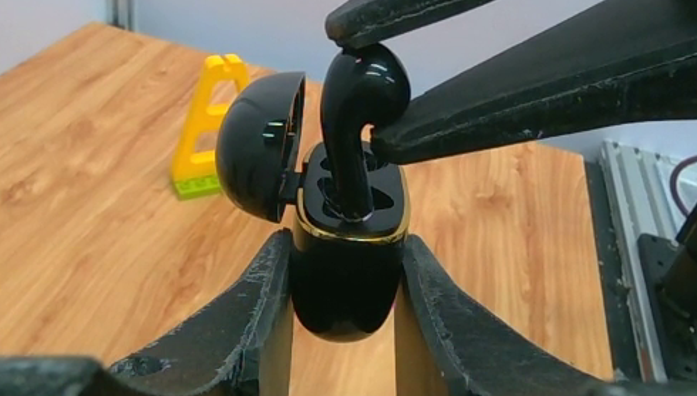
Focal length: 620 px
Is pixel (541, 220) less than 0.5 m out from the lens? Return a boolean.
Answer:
False
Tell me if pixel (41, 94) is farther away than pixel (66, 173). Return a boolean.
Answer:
True
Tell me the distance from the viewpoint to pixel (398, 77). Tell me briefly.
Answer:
I'd estimate 0.102 m.
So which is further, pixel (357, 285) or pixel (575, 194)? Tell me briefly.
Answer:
Pixel (575, 194), I'd say.
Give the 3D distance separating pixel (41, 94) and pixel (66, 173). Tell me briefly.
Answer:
It comes to 0.157 m.
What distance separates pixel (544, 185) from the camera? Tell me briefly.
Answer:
0.734 m or so.
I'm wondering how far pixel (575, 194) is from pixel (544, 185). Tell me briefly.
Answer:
About 0.039 m.
